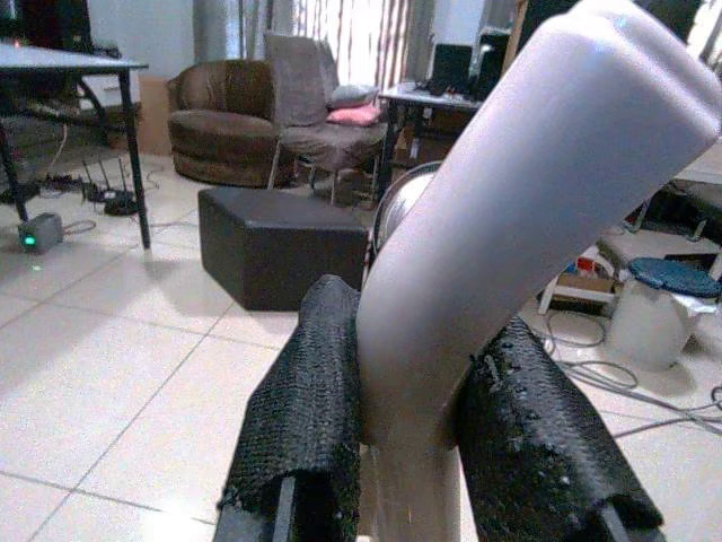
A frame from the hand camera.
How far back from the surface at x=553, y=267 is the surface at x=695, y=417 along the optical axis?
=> 111.0 centimetres behind.
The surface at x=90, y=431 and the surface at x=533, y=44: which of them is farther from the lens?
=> Farther: the surface at x=90, y=431
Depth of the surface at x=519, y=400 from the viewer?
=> Looks like 6.0 centimetres.
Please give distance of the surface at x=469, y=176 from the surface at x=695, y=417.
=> That's roughly 144.5 centimetres.
